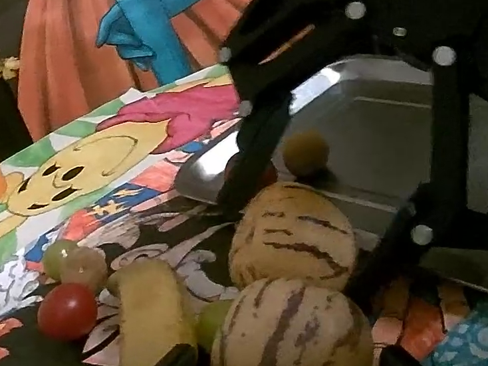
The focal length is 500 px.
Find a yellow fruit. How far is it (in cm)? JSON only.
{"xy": [157, 319], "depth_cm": 18.2}
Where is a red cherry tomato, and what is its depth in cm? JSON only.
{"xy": [65, 313], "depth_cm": 21.5}
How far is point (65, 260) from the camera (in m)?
0.249
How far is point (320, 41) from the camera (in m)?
0.180
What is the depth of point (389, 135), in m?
0.308
